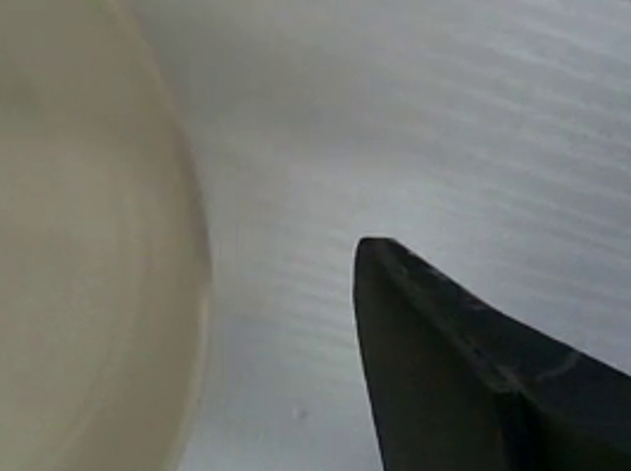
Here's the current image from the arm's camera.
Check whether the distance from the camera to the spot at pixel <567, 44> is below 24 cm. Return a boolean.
true
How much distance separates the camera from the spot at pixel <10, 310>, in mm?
~194 mm
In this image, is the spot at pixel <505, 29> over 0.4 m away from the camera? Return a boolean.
false
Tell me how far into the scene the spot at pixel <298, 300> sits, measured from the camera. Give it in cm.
~19.3 cm
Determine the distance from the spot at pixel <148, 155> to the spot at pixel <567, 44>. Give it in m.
~0.081 m
